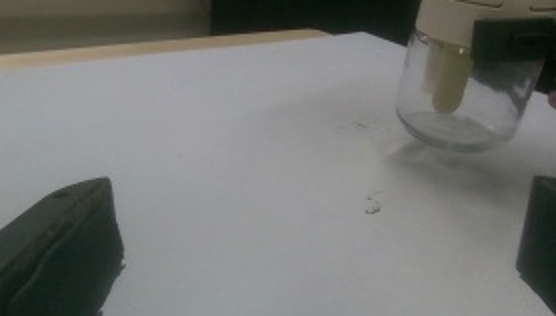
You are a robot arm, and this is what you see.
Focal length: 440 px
Measured from the camera, the spot at (393, 165) sits behind the spot at (527, 3) by 9.0 centimetres.
The photo places the spot at (313, 125) at a depth of 36.6 centimetres.
The distance from the camera to the spot at (541, 13) is 24.2 centimetres.
